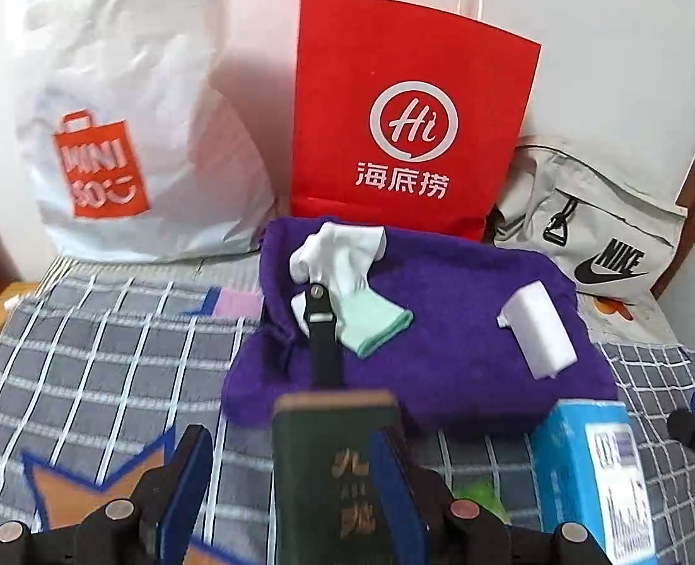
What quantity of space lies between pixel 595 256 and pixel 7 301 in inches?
35.34

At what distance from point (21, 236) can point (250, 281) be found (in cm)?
48.7

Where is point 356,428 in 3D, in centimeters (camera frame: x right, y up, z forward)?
(0.7, -8.3, 21.3)

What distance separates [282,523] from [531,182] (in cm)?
43.7

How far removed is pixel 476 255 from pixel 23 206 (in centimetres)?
67.4

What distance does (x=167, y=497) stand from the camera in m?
0.070

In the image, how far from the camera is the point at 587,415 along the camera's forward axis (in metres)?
0.251

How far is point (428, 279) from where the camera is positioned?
1.357 feet

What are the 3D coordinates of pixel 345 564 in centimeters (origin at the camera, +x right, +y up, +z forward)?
(0.4, -13.6, 15.3)

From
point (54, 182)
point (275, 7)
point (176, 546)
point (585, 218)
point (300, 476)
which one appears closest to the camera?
point (176, 546)

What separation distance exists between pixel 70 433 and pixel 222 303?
178mm

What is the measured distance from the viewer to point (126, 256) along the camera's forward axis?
34.6cm

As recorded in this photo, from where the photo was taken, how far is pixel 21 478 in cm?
17.9

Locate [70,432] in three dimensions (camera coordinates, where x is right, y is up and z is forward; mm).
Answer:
(-208, -109, 223)

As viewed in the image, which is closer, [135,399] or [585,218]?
[135,399]

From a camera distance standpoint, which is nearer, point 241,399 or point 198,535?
point 198,535

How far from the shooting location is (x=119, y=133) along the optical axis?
0.796 feet

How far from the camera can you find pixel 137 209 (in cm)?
29.4

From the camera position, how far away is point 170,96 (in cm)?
24.1

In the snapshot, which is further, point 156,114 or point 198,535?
point 156,114

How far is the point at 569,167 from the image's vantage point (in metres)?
0.395

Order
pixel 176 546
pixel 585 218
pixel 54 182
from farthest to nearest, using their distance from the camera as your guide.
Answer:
pixel 585 218, pixel 54 182, pixel 176 546

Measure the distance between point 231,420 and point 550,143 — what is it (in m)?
0.437
